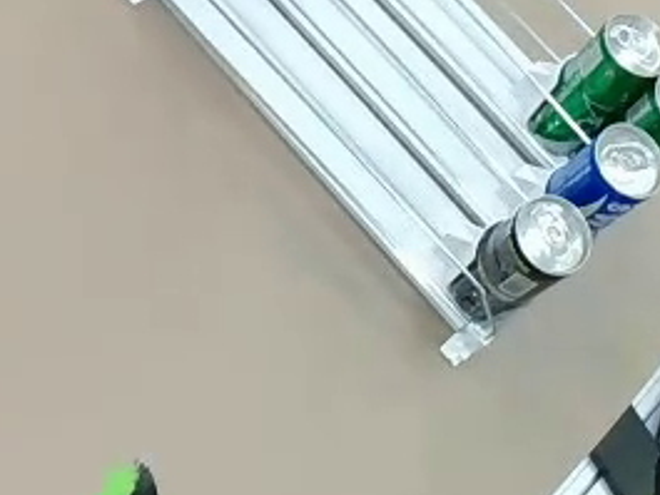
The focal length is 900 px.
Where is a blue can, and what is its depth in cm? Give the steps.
Pixel: (608, 175)
Edge pixels: (576, 203), (654, 141)
Size in the image = √((654 - 576)² + (203 - 141)²) = 100 px
Actual size ≈ 6.5 cm
Distance = focal length · actual size / size in the image = 900 · 6.5 / 100 = 58.5 cm
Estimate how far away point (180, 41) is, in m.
0.66
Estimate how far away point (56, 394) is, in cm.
55.6
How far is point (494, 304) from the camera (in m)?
0.59
